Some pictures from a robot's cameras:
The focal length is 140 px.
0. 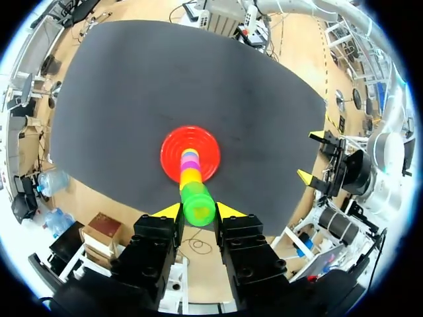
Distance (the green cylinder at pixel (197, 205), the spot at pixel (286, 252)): 221 cm
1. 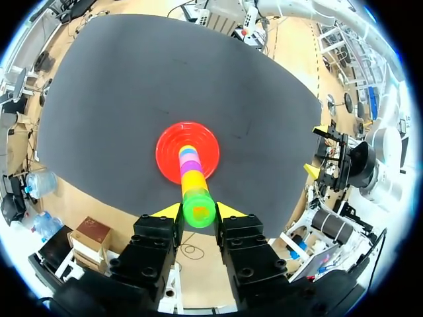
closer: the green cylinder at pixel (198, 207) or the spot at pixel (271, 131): the green cylinder at pixel (198, 207)
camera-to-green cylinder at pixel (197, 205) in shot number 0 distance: 11 cm
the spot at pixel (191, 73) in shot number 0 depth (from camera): 37 cm
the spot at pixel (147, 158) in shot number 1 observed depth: 37 cm
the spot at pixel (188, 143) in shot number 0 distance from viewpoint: 39 cm
